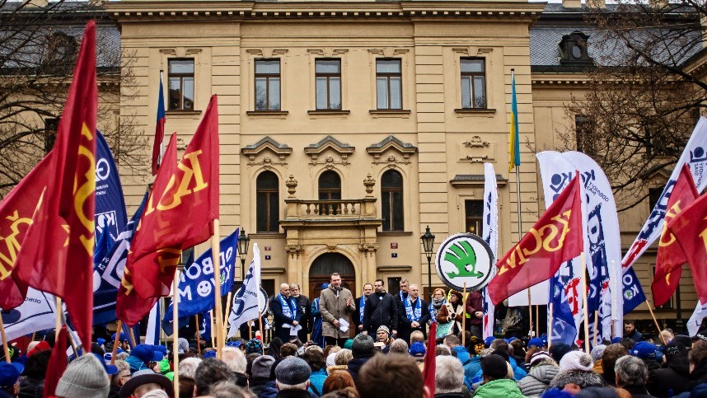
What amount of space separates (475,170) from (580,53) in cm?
901

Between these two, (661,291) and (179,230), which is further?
(661,291)

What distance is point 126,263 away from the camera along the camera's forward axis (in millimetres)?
8989

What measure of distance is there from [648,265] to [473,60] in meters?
10.7

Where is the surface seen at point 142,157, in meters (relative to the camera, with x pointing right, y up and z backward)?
(-7.63, 1.48, -33.03)

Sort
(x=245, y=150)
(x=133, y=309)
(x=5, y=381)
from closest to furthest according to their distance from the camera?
(x=5, y=381) → (x=133, y=309) → (x=245, y=150)

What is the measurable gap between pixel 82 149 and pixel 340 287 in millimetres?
11751

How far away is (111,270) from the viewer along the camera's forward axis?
10.1 m

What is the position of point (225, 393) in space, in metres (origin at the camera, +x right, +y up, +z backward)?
(-0.61, -0.93, -4.33)

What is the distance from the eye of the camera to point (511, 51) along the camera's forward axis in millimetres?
34470

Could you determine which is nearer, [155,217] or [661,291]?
[155,217]

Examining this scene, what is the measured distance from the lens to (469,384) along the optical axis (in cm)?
816

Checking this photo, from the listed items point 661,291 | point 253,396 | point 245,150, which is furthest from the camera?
point 245,150

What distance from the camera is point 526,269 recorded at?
36.0 ft

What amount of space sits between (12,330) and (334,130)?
930 inches

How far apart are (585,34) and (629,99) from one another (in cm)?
1702

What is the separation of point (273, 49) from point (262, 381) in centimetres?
2711

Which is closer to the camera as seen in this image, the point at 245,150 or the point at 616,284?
the point at 616,284

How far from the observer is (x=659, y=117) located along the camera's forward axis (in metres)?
23.1

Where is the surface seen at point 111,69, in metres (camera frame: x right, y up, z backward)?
(-9.21, 4.92, -34.92)

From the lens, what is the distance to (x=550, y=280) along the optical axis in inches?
480

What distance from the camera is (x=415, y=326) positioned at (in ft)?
53.8

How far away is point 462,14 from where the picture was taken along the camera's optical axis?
34116 millimetres
